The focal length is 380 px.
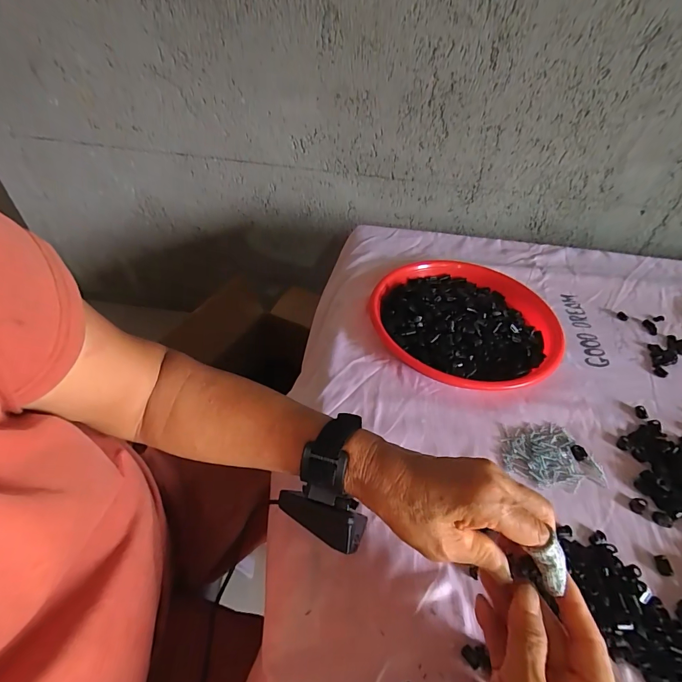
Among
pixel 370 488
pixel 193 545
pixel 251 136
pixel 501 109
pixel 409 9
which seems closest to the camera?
pixel 370 488

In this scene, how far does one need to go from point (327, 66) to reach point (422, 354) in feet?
1.981

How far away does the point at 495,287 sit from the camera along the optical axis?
0.593m

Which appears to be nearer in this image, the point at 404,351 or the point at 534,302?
the point at 404,351

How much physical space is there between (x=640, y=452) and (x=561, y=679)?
0.902 ft

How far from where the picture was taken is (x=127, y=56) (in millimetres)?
737

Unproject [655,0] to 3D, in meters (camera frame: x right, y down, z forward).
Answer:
(0.507, -0.550, 0.611)

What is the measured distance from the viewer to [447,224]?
914mm

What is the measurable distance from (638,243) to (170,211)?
1151 mm

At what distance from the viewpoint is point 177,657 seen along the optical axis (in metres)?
0.354

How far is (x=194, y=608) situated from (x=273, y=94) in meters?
0.848

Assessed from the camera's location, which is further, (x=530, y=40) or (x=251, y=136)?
(x=251, y=136)

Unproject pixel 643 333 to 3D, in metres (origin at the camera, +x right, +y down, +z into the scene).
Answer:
(0.437, -0.010, 0.548)

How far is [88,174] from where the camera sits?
91.8cm

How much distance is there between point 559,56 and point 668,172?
1.134 feet

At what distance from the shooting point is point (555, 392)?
0.461m

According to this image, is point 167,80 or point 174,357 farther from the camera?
point 167,80

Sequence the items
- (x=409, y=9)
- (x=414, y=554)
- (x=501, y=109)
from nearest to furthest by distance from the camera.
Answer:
(x=414, y=554)
(x=409, y=9)
(x=501, y=109)

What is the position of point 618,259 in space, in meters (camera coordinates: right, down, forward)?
(0.504, -0.149, 0.687)

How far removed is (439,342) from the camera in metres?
0.478

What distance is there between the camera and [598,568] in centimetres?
32.0

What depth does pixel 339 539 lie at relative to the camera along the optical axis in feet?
0.954

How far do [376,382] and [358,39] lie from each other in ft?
2.021
